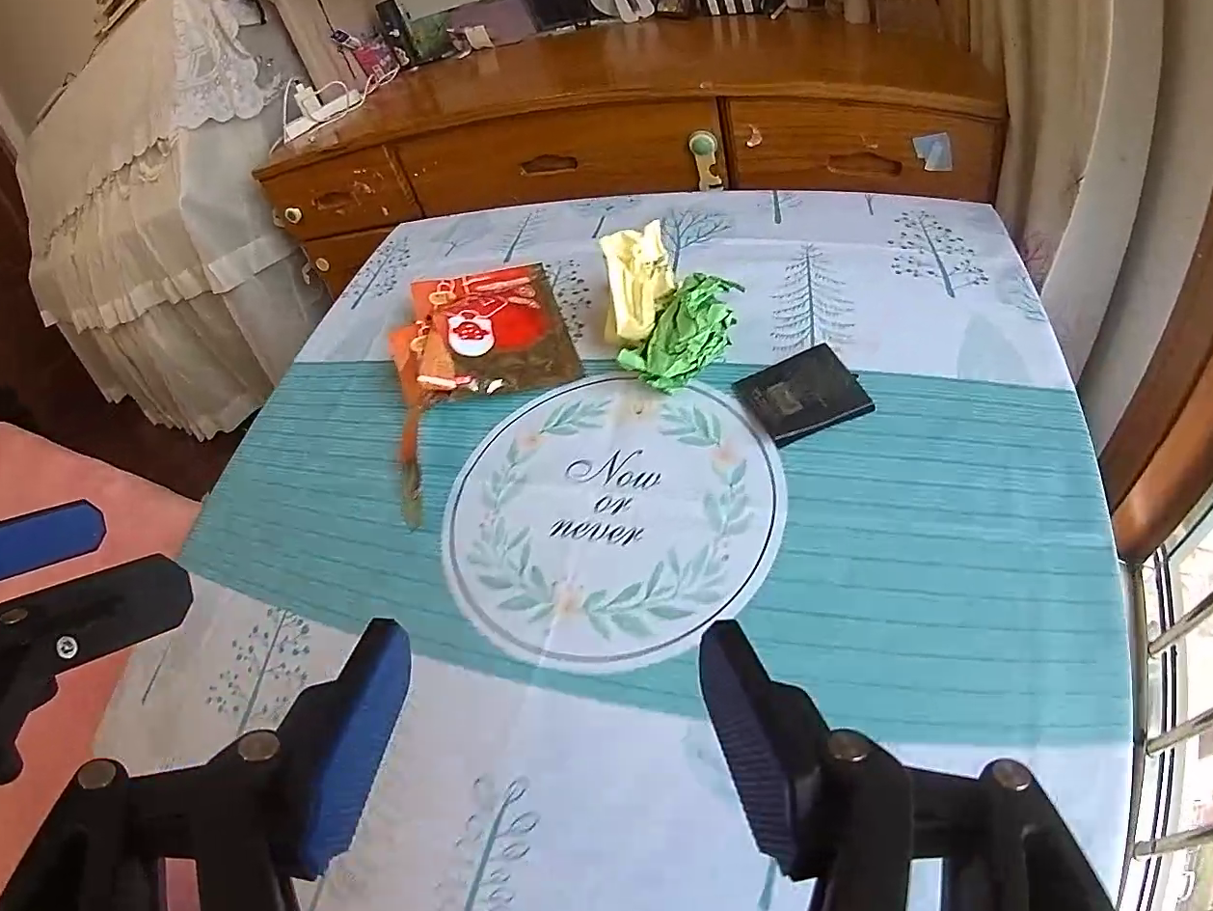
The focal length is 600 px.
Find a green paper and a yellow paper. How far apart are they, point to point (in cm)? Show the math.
Green paper: at (692, 334), depth: about 35.3 cm
Yellow paper: at (638, 264), depth: about 37.7 cm
Difference across the image: about 6.0 cm
Depth difference = 37.7 - 35.3 = 2.4 cm
Distance = sqrt(difference across the image^2 + depth difference^2) = sqrt(6.0^2 + 2.4^2) = 6.5 cm
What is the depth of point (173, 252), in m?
1.031
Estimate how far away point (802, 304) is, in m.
0.401
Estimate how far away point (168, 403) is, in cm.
160.9
